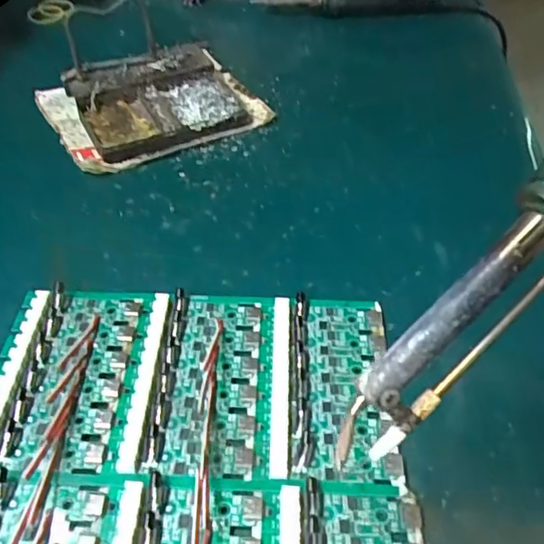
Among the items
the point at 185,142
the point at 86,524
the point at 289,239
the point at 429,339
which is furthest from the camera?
the point at 185,142

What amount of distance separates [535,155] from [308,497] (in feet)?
0.995

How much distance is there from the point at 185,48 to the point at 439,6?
25.8cm

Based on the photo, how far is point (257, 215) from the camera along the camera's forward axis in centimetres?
35.9

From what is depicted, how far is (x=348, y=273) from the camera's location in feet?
1.067

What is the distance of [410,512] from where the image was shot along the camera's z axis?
231 mm

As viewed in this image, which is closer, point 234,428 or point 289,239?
point 234,428

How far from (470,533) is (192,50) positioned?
39.0 centimetres

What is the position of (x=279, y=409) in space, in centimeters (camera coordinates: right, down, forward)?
(0.3, 6.2, 25.9)

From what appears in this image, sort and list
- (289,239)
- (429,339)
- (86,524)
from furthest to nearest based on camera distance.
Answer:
(289,239)
(86,524)
(429,339)

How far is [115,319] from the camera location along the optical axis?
0.296 m

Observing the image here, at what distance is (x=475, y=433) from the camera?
253 millimetres

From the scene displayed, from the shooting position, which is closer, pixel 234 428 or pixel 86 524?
pixel 86 524

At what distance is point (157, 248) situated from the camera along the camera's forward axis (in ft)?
1.108

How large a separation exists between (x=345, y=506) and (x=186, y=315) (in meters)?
0.124

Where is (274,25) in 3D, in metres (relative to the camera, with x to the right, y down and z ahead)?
(0.003, -0.237, 0.549)

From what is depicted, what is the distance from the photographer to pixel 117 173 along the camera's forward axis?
0.384 m

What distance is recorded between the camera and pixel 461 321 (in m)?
0.185

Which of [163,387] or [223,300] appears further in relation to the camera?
[223,300]

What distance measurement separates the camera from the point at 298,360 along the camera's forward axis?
277 mm

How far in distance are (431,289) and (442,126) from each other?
21.0 cm

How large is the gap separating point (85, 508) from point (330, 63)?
0.394 meters

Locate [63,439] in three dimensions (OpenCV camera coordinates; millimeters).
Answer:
(-91, 73, 249)
